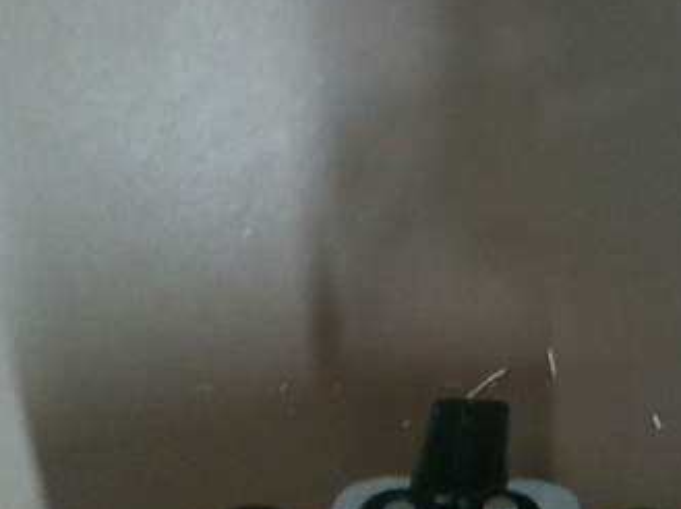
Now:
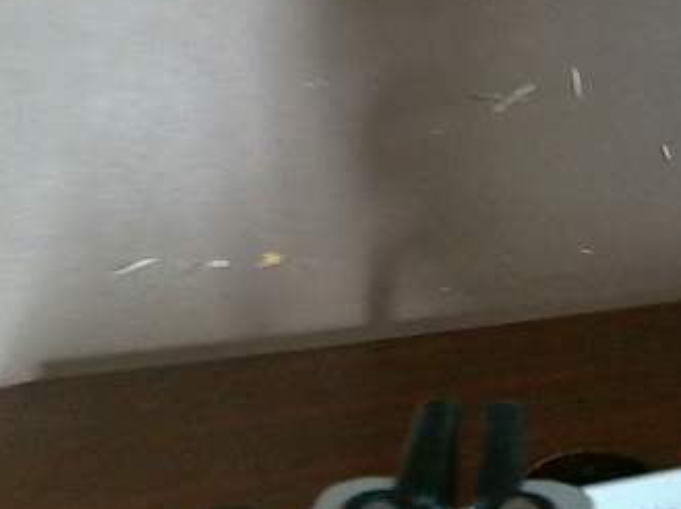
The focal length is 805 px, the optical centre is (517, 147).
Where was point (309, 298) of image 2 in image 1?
out of view
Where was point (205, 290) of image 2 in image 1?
out of view
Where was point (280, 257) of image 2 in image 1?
out of view
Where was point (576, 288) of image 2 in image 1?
out of view
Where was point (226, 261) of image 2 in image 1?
out of view
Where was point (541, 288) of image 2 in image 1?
out of view
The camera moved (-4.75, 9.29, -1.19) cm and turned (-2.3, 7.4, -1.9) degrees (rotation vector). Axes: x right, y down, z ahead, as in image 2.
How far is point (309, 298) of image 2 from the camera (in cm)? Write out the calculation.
Match in image 1: out of view, so can't triangulate
Depth by eye ≈ 28.9 cm
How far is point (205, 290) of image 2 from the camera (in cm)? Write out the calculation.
Match in image 1: out of view, so can't triangulate
Depth by eye ≈ 27.8 cm
